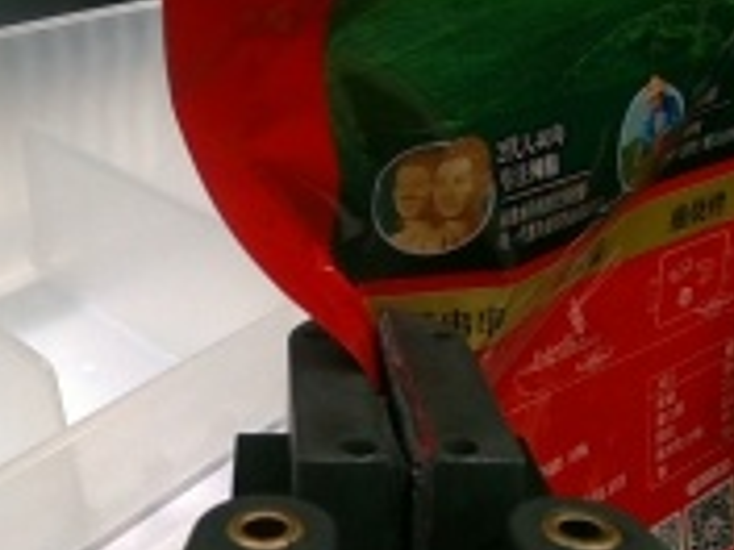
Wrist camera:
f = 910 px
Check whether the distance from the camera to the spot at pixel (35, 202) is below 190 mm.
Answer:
no
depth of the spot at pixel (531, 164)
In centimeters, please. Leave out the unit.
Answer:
13
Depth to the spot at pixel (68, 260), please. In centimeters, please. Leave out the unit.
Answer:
32
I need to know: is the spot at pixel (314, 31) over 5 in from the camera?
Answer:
no
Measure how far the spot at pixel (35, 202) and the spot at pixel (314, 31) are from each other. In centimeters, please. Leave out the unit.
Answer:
25
